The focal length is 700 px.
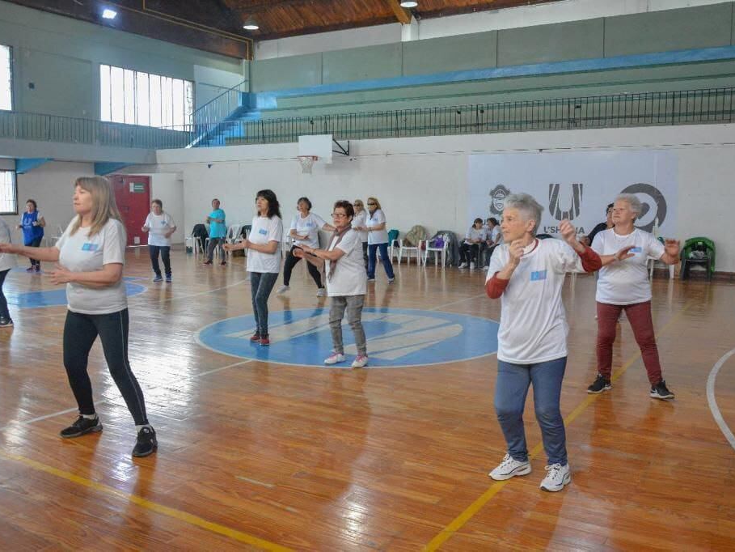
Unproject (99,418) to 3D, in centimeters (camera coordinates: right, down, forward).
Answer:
(-210, 112, 547)

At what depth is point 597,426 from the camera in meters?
5.42

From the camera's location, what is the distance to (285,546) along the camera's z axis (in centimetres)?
347

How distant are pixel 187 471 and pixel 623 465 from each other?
2.82 m

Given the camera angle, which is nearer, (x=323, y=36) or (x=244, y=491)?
(x=244, y=491)

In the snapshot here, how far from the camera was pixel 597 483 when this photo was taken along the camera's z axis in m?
4.29

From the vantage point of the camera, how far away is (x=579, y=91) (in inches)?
812

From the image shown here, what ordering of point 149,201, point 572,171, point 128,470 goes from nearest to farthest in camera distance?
point 128,470
point 572,171
point 149,201

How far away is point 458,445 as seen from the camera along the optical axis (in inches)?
195

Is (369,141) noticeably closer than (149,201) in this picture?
Yes

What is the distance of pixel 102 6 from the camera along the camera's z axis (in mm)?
23731

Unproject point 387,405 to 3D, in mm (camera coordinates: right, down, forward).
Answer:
(169, 1087, 5910)

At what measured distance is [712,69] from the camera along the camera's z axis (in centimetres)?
1931

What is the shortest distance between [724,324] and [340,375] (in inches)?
238

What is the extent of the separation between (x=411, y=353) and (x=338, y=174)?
46.6 ft

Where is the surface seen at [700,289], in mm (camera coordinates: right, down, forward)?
(6644, 266, 14106)

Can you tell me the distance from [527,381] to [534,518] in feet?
2.50

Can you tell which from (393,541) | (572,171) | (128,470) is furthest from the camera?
(572,171)

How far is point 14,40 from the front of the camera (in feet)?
70.9

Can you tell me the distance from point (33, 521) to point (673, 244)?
4.70 metres

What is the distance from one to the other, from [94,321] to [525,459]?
9.56 feet

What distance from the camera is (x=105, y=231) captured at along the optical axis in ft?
14.7

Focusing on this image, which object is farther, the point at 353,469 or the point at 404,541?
the point at 353,469
